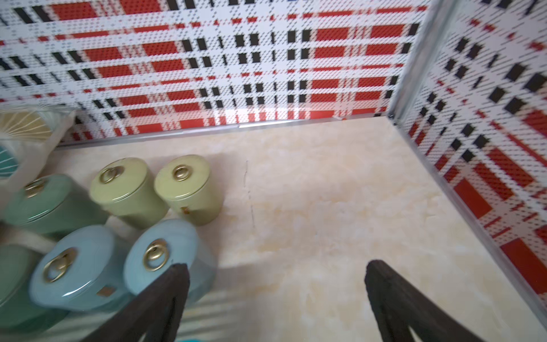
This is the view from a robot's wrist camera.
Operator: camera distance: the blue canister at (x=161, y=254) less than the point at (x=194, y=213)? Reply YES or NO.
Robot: YES
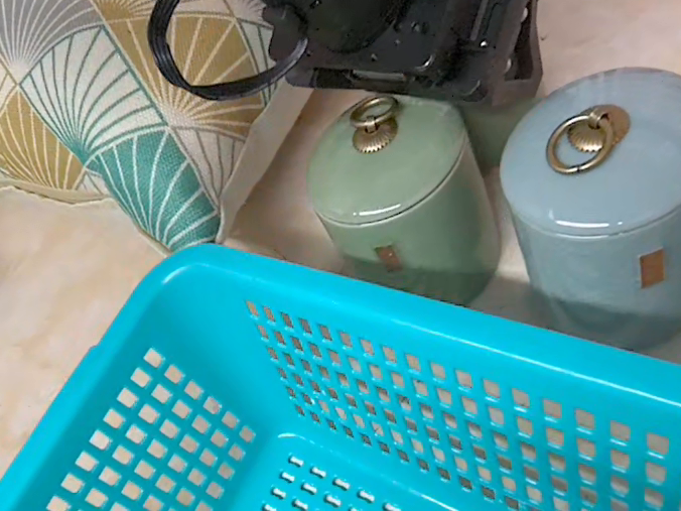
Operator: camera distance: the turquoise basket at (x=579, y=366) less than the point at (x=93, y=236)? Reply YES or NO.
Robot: YES
